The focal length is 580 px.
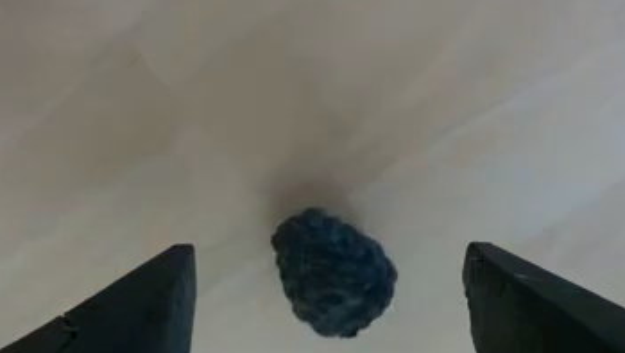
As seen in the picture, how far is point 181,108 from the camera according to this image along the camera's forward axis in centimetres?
11.7

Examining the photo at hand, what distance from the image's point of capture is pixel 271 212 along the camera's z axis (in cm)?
13.2

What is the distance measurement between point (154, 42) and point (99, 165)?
0.028 metres

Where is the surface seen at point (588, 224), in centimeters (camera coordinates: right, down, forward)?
(7.1, 1.2, 15.6)

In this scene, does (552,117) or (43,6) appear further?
(552,117)

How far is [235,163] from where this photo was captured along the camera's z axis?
12.5cm

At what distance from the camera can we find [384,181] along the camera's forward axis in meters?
0.136

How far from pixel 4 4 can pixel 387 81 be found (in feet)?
0.255

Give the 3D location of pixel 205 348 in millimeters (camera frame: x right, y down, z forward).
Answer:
(-27, 42, 142)

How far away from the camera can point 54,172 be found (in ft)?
0.378

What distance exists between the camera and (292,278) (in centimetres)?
12.7

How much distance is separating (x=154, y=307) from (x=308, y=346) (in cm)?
7.4

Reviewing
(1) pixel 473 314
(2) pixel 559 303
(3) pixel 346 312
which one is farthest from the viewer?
(3) pixel 346 312

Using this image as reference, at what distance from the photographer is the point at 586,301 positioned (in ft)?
0.269

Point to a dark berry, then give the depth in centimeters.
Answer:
(332,271), 12.4 centimeters

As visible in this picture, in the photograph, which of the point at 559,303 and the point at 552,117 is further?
the point at 552,117

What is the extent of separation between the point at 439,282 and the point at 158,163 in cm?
7.8

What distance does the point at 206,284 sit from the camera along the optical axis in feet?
0.442
